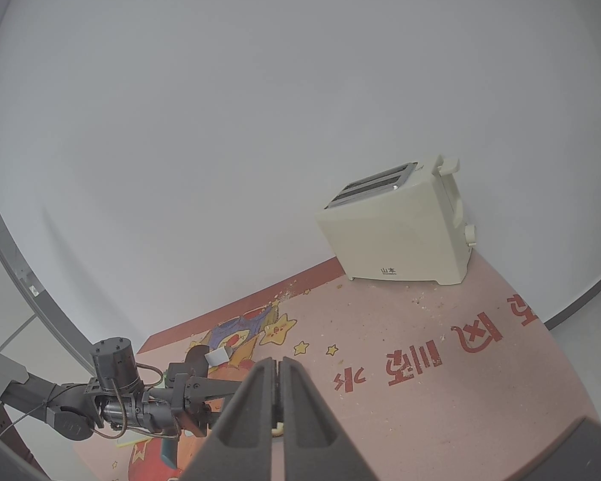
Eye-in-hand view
<question>Which lies at a shorter distance from the camera: the surface at [382, 287] or the cream toaster at [394, 232]? Use a full sentence.</question>
<answer>Between the cream toaster at [394, 232] and the surface at [382, 287], the nearer to the camera turns out to be the cream toaster at [394, 232].</answer>
<question>How far into the scene is the surface at [100, 192], counting from the camera in cm? Use a full sentence.</question>
<answer>In this image, the depth of the surface at [100, 192] is roughly 57.4 centimeters.</answer>
<question>What's the extra depth of the surface at [380, 97] beyond the surface at [450, 318] in cm? Use a full sentence.</question>
<answer>Relative to the camera, the surface at [380, 97] is deeper than the surface at [450, 318] by 15.3 centimeters.</answer>
